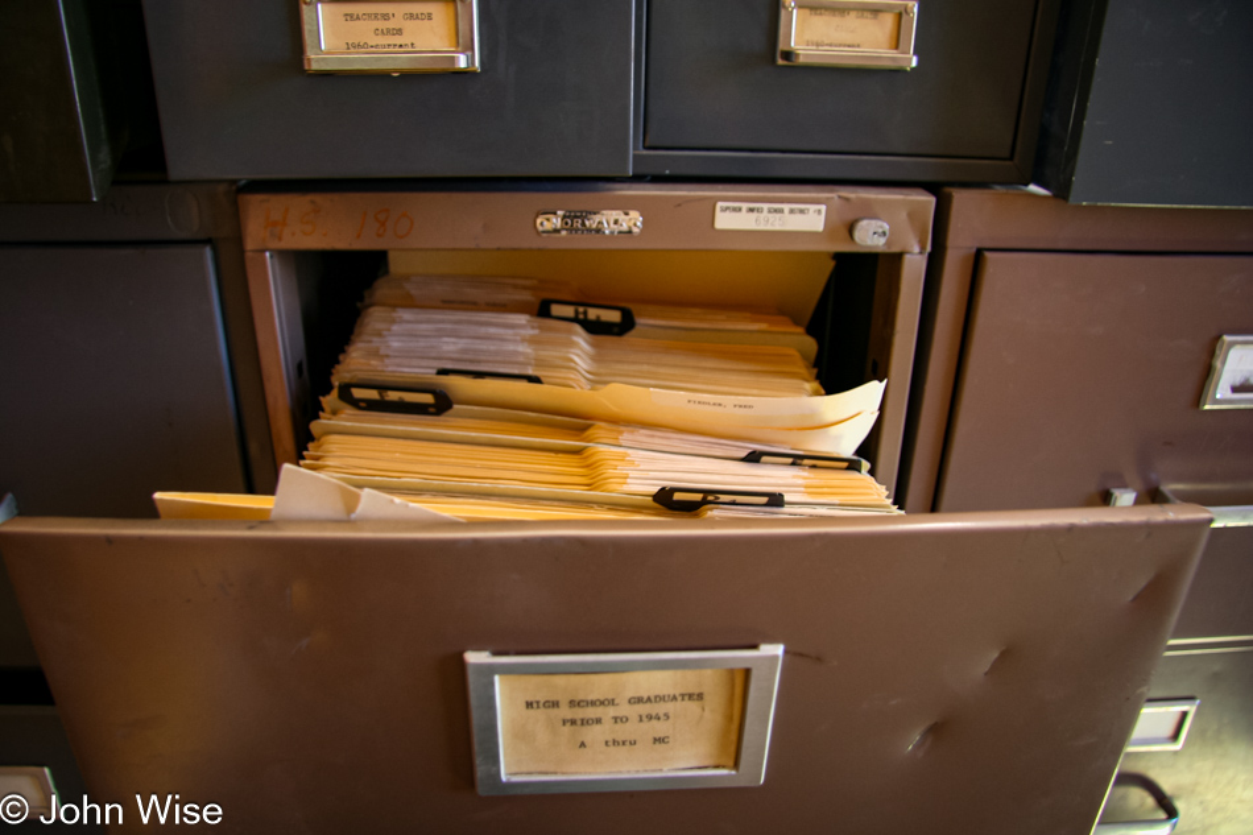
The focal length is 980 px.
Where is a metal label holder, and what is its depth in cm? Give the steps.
Pixel: (623, 662)
Opposite edges: (472, 723), (773, 710)
Size in pixels = √((773 − 472)² + (723 − 710)²) = 301 px
True size ≈ 9.6 cm
Distance from the camera = focal length × true size ÷ size in pixels = 980 × 9.6 ÷ 301 = 31.3 cm
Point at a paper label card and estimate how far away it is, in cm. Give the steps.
Pixel: (621, 722)
Opposite edges: (500, 727), (743, 714)
Size in pixels = √((743 − 500)² + (727 − 714)²) = 243 px
True size ≈ 7.9 cm
Distance from the camera = focal length × true size ÷ size in pixels = 980 × 7.9 ÷ 243 = 31.9 cm
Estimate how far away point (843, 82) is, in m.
0.375
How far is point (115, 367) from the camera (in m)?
0.404
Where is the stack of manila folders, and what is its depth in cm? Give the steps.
Pixel: (569, 413)
Opposite edges: (157, 497), (875, 413)
Size in pixels = √((875 − 157)² + (497 − 413)²) = 723 px
True size ≈ 31.0 cm
Distance from the camera = focal length × true size ÷ size in pixels = 980 × 31.0 ÷ 723 = 42.0 cm
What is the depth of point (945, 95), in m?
0.380
